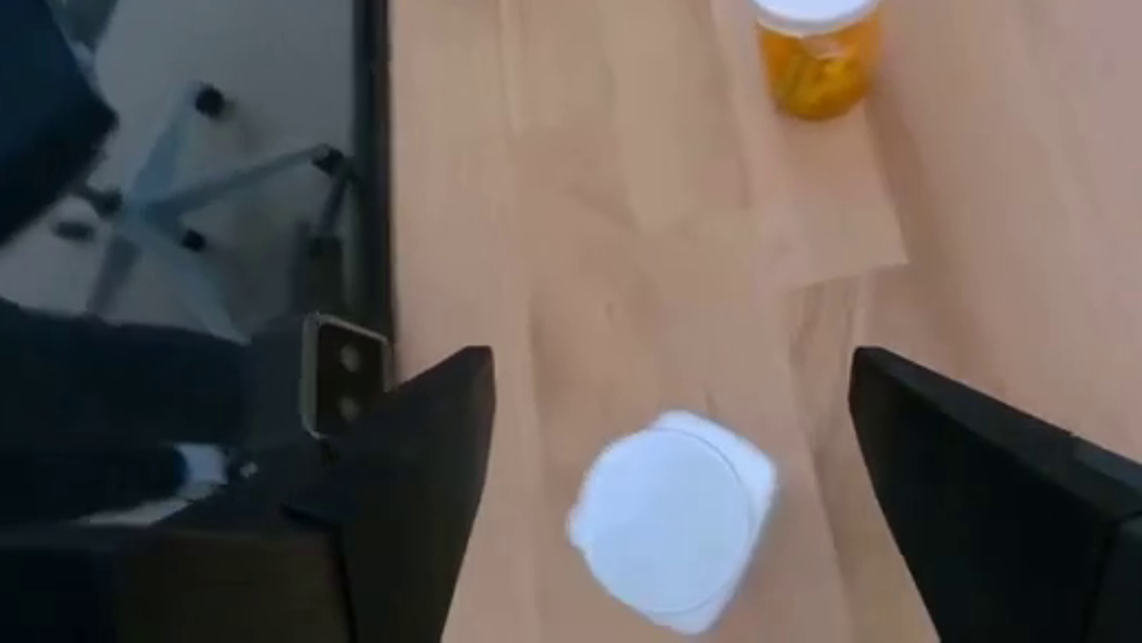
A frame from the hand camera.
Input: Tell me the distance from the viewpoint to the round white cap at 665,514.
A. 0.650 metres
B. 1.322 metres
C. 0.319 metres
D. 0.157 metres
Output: D
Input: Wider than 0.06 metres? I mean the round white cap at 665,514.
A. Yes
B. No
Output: B
